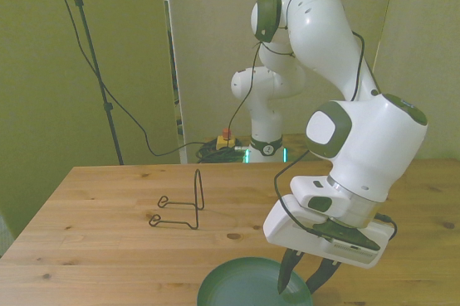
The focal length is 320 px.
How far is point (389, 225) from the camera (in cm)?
51.1
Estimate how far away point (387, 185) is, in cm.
43.9
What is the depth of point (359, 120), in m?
0.45
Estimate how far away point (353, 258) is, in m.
0.52
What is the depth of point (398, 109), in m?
0.41
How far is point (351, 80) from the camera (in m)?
0.61
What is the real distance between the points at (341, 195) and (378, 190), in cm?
4.7
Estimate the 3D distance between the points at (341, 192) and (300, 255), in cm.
12.9
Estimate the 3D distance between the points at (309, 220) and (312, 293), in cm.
15.5
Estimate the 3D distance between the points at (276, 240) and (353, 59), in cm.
36.5
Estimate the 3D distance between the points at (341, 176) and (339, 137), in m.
0.06
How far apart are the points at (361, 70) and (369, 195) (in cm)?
28.0
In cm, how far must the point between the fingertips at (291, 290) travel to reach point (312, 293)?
3.5
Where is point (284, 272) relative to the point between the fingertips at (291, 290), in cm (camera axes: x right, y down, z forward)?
-2.0, -4.1, -3.4
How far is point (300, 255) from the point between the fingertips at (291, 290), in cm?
8.5
